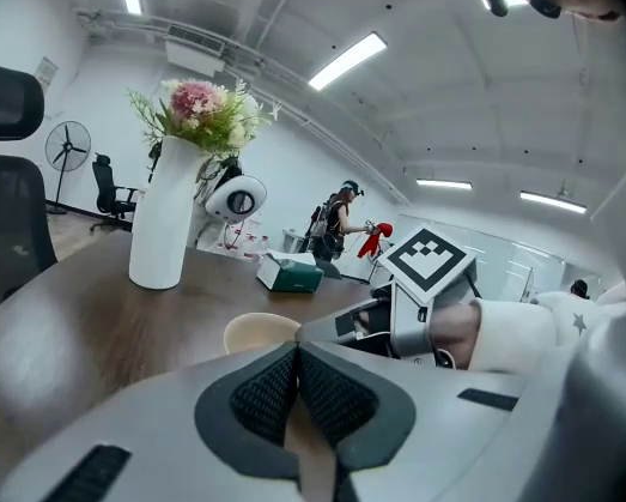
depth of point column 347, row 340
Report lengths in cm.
around 15.9 cm
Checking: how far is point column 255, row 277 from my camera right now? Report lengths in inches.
around 18.0 in
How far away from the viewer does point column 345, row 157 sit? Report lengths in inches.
around 143.9 in
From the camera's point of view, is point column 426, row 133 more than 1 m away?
yep
